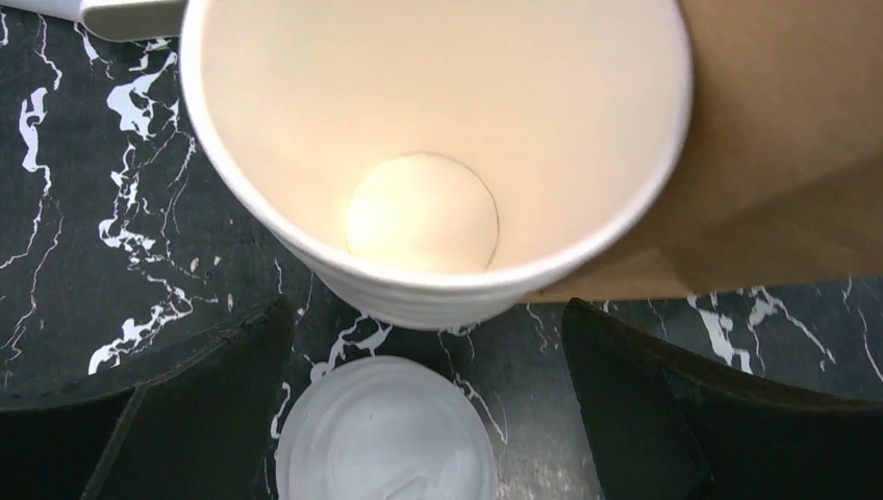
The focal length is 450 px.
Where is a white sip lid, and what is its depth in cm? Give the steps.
Pixel: (384, 440)
Edge pixels: (283, 428), (483, 428)
Size in the image = 483 − 283 = 200 px
Real size ≈ 9.0 cm
Distance from the camera = focal length × real size / size in the image = 450 × 9.0 / 200 = 20.2 cm
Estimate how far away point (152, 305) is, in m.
0.231
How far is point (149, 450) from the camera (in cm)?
7.4
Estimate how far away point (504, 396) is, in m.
0.233
